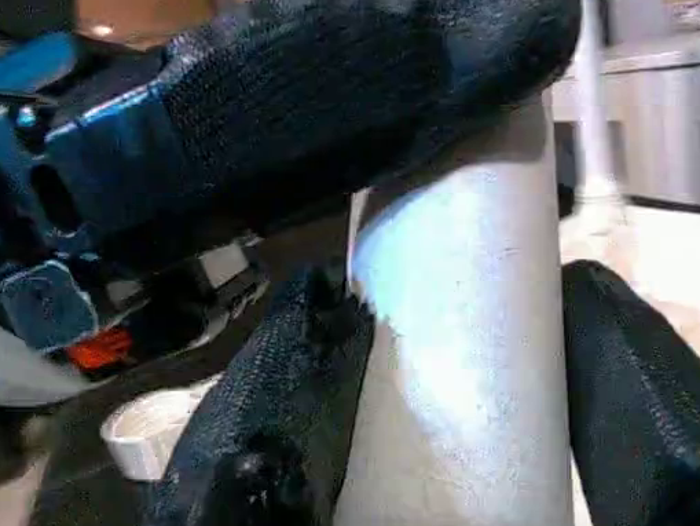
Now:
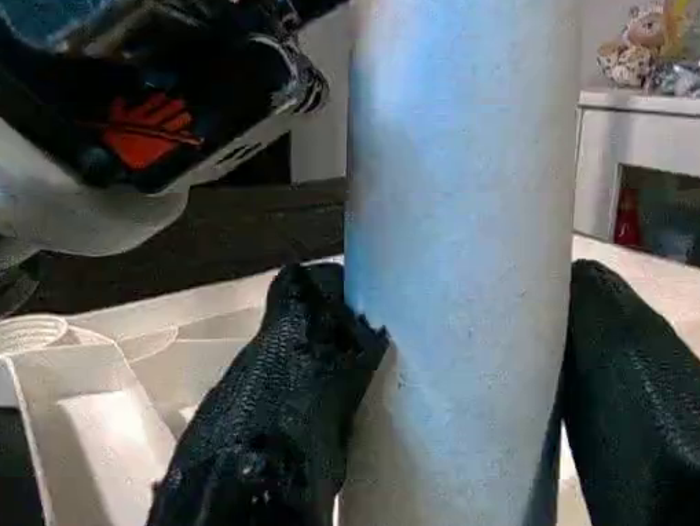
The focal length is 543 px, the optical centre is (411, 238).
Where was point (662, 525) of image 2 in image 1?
on the gripper
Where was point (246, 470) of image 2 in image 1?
on the gripper
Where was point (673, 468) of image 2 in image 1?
on the gripper
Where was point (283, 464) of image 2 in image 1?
on the gripper
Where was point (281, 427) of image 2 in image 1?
on the gripper
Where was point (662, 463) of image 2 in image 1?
on the gripper
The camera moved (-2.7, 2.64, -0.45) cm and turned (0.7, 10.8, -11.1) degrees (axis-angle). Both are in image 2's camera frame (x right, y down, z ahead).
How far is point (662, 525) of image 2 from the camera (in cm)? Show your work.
Match in image 1: it moves with the camera, so can't triangulate
Depth ≈ 6.6 cm
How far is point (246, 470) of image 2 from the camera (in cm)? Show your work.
Match in image 1: it moves with the camera, so can't triangulate
Depth ≈ 6.1 cm
